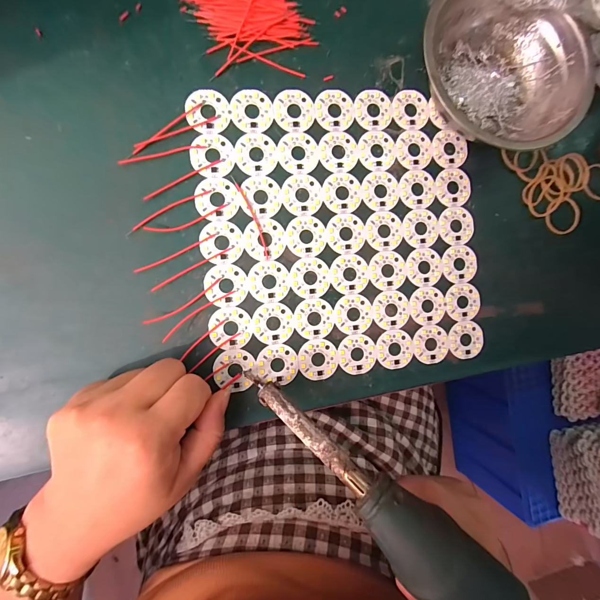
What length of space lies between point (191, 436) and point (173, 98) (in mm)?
230

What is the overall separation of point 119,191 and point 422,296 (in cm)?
23.5

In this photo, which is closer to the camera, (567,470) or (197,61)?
(197,61)

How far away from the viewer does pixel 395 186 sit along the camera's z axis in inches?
9.78

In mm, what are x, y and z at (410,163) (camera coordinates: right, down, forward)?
(87, -107, 251)

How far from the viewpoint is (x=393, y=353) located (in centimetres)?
25.1

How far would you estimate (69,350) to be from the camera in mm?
214

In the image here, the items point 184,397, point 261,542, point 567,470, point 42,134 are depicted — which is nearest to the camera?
point 184,397

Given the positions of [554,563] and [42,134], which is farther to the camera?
[554,563]

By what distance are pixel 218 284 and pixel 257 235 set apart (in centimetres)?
4.5

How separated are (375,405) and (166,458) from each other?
10.74 inches

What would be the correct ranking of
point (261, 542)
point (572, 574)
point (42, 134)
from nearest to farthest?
point (42, 134) < point (261, 542) < point (572, 574)

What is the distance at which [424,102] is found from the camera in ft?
0.82

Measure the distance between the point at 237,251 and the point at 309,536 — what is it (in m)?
0.25

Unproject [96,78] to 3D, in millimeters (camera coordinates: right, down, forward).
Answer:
(-136, -148, 214)

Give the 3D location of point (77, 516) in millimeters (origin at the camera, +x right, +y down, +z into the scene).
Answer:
(-122, 119, 175)

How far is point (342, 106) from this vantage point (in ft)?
0.79

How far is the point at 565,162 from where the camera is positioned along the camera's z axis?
0.27 meters

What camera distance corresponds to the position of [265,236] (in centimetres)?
23.3

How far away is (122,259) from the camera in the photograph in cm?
21.8

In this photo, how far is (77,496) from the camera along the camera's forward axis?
175 mm

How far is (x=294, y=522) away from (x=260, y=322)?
0.18 meters
